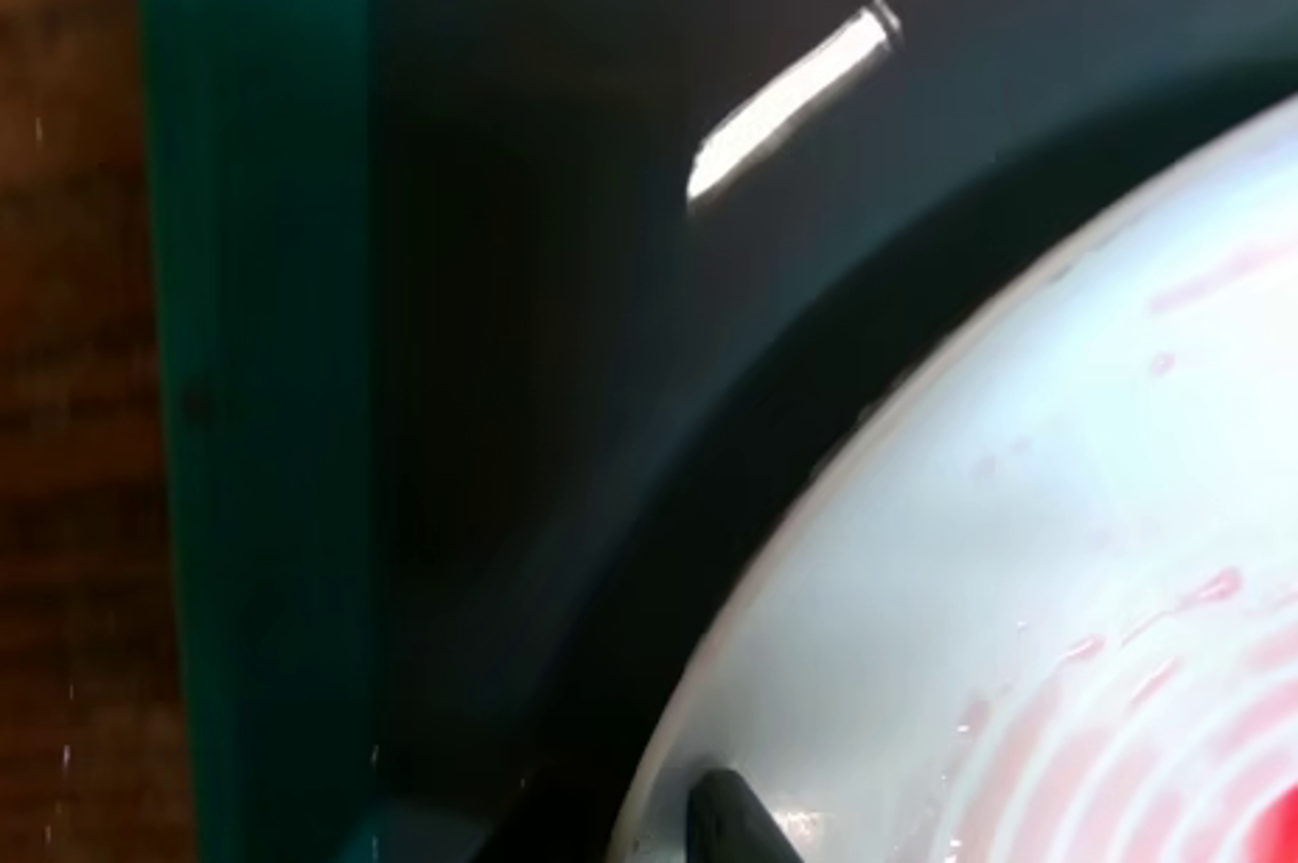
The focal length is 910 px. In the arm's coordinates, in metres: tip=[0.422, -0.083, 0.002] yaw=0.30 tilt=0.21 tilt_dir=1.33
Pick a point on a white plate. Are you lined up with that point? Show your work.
White plate: pixel (1105, 612)
Spot straight below the gripper: (630, 792)
Error right in the image ≈ 0.052 m
Error up in the image ≈ 0.019 m
Image right, in the arm's axes = (cos(yaw), sin(yaw)) = (cos(0.30), sin(0.30)) = (0.955, 0.296)
Image up, in the arm's axes = (-sin(yaw), cos(yaw)) = (-0.296, 0.955)
Move = error right · image right + error up · image up = 0.052 · (0.955, 0.296) + 0.019 · (-0.296, 0.955) = (0.044, 0.034) m
Goal = tip + move = (0.422, -0.083) + (0.044, 0.034) = (0.466, -0.049) m
Distance to move = √(0.044² + 0.034²) = 0.056 m
Lined up (within 0.02 m)? 0.056 ≥ 0.02, so no
